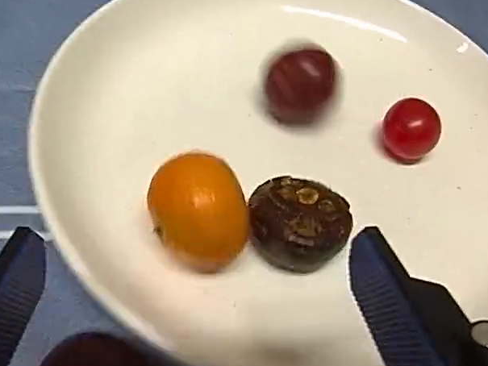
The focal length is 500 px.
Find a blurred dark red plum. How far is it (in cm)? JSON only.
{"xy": [300, 85], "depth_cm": 23.0}
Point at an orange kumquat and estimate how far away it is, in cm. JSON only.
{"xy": [197, 210], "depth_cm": 16.8}
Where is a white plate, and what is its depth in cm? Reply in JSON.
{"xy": [364, 30], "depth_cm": 29.7}
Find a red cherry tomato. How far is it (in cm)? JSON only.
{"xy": [410, 130], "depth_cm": 22.4}
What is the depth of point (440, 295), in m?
0.084
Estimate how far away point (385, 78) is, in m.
0.280
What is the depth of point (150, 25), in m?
0.275
